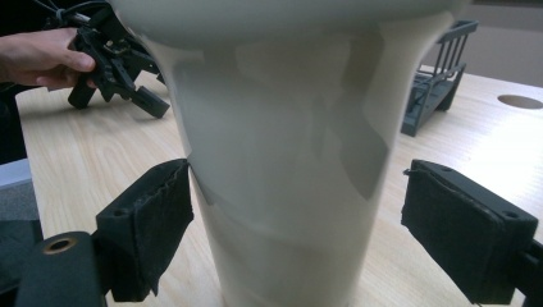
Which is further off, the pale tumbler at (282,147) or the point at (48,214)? The point at (48,214)
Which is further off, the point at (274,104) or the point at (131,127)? The point at (131,127)
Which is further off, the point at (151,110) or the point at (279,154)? The point at (151,110)
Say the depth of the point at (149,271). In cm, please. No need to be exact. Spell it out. Seven centimetres
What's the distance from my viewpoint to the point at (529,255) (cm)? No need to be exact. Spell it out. Six centimetres
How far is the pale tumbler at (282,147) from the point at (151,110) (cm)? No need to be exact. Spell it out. Thirty centimetres
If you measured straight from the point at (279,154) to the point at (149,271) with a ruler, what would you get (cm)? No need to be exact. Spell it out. Five centimetres
